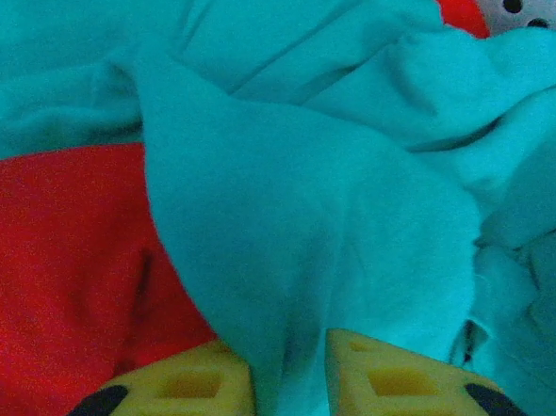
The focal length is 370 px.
> How far does the red t-shirt seen at (60, 245) sit from the teal t-shirt seen at (305, 198)? Roughly is fine.
52 mm
> Work out which of the surface at (482, 358) and the surface at (266, 392) is closer to the camera.
the surface at (266, 392)
> Measure the surface at (266, 392) to the surface at (23, 46), straight line. Roughly is fine.
139 mm
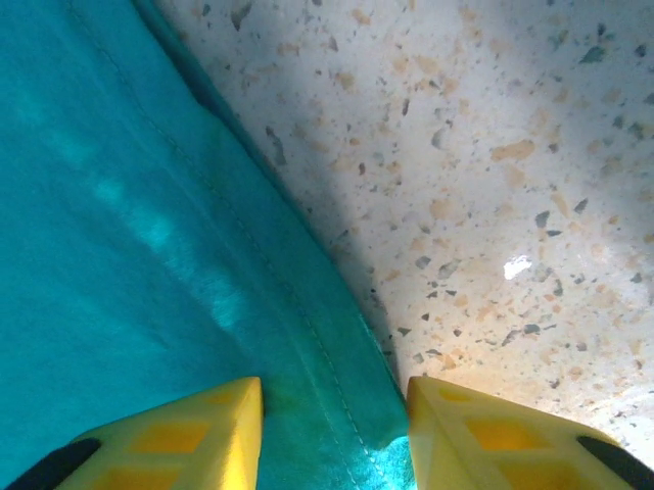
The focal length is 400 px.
> How far does the stitched hem seen at (337, 378) sit from the surface at (229, 69)? Roughly is fine.
68 mm
> Measure the surface at (321, 233) to the surface at (360, 363), straight line. Roughly is fine.
30 mm
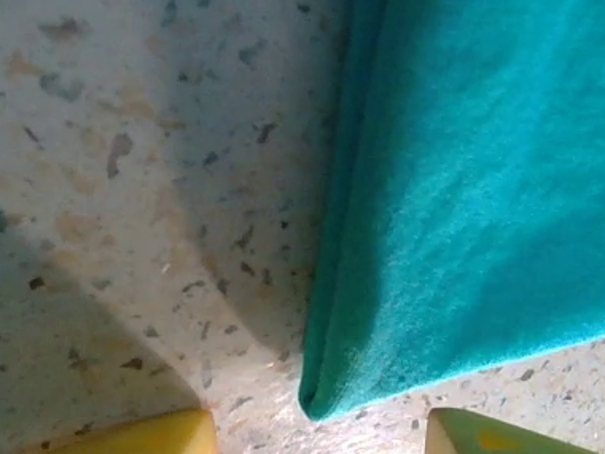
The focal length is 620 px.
> How far does the surface at (58, 324) sit from the teal t-shirt seen at (335, 381)? Roughly is fine.
40 mm
> Measure the surface at (409, 198) to the surface at (323, 82), straight line. Roughly is fine.
19 mm
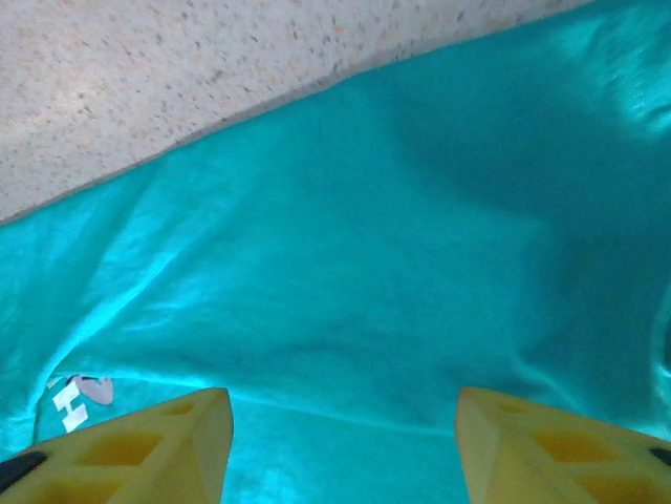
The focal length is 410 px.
> How far does the surface at (359, 65) sit from the cloth seen at (367, 263)? Roughly is fine.
80 mm
> Measure the surface at (236, 93) to the surface at (336, 151), straight line. Roughly is fine.
63 mm
